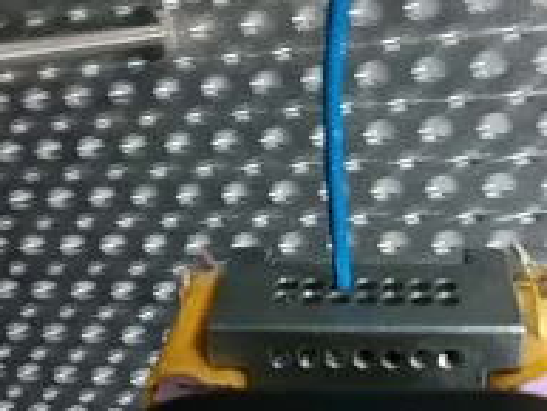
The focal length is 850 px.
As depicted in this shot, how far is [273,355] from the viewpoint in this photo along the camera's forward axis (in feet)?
0.368

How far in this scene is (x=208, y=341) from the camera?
0.113 metres

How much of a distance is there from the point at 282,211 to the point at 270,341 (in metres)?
0.210

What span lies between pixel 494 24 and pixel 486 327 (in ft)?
0.617

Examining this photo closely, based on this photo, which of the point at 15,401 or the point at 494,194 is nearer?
the point at 494,194

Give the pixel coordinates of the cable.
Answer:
(335, 83)

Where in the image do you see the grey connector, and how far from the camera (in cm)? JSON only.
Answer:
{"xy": [361, 307], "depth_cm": 11.3}

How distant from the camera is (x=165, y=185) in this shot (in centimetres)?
34.0

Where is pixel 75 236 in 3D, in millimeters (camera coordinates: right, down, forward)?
(-82, 13, 365)

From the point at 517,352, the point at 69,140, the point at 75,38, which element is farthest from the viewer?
the point at 69,140

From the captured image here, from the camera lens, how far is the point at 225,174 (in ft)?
1.072

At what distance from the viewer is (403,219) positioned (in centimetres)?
30.2

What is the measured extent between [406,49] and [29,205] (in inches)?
6.95

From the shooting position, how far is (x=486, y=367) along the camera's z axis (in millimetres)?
108

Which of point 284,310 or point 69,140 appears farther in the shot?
point 69,140

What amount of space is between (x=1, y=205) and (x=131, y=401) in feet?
0.327

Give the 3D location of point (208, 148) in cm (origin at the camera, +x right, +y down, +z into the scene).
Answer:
(-2.4, -2.1, 32.8)

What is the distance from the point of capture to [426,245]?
301 millimetres

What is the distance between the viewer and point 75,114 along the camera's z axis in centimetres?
35.0
